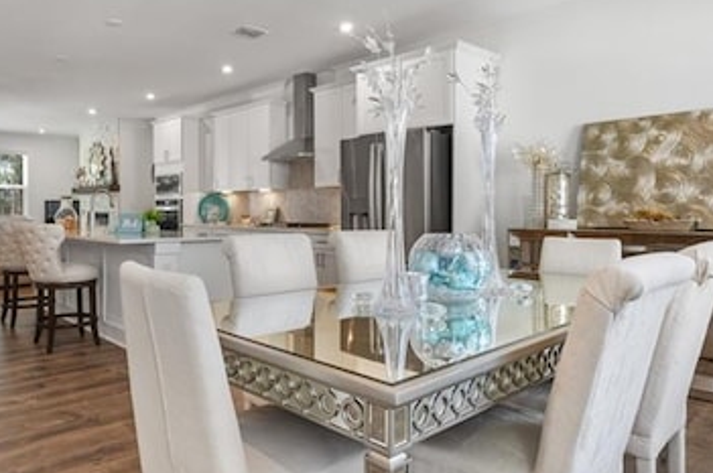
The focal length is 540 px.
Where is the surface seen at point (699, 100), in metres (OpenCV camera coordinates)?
(2.17, -0.90, 4.00)

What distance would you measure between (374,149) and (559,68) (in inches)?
60.1

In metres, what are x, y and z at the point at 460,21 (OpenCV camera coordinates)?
(0.81, -1.80, 4.68)

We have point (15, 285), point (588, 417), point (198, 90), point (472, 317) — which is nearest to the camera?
point (588, 417)

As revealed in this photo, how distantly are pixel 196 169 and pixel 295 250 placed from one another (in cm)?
541

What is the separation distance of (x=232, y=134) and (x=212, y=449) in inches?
246

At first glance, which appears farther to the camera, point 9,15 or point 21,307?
point 21,307

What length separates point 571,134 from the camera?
4.49 metres

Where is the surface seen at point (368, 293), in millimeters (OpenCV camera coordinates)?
(30, 246, 2465)

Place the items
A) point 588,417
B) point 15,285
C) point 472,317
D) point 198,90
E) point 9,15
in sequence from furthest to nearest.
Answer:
point 198,90
point 15,285
point 9,15
point 472,317
point 588,417

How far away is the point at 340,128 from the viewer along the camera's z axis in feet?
18.3

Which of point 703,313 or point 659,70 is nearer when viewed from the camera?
point 703,313

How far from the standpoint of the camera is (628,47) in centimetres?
421

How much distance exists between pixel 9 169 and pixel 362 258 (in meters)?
10.4

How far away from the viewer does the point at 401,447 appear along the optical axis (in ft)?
4.05

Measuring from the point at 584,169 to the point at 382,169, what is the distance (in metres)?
1.52

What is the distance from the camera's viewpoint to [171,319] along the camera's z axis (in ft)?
3.65

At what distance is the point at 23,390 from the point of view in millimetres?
3066

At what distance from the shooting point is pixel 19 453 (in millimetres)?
2297

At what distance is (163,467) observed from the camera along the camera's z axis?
1342mm

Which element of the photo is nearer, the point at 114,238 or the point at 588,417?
the point at 588,417

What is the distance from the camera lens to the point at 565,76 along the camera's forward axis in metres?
4.48

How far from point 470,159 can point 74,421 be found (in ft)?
11.3
